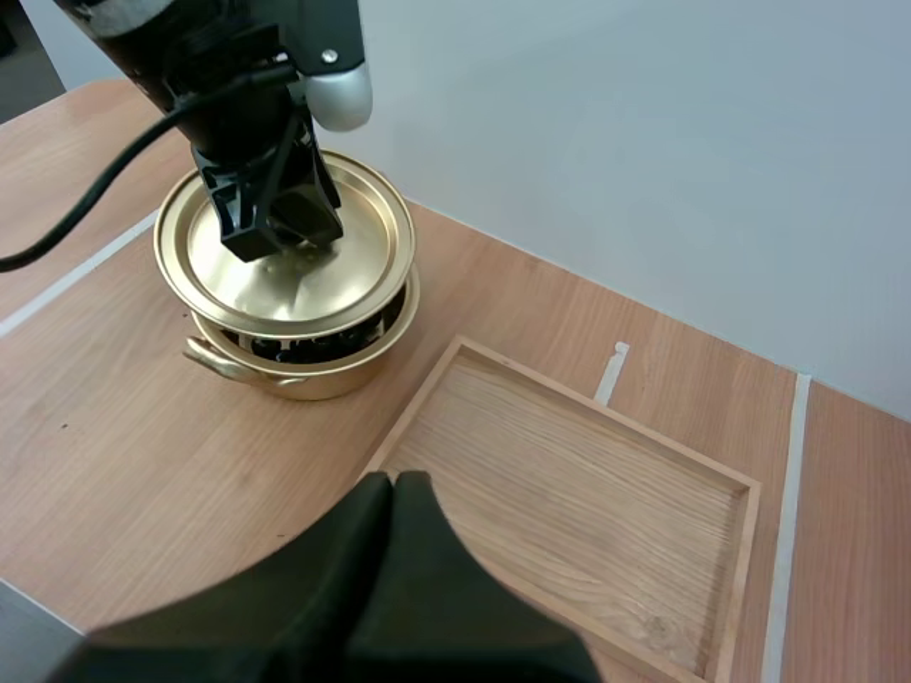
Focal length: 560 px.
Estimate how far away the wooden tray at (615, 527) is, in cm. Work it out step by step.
Real size ≈ 26.6 cm
Edges: (394, 426), (741, 599)
Size in pixels = √((741 − 394)² + (599 − 426)²) = 388 px
Depth = focal length × real size ÷ size in pixels = 560 × 26.6 ÷ 388 = 38.4 cm
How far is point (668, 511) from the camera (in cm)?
41.1
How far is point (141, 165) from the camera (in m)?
0.56
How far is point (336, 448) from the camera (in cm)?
41.2
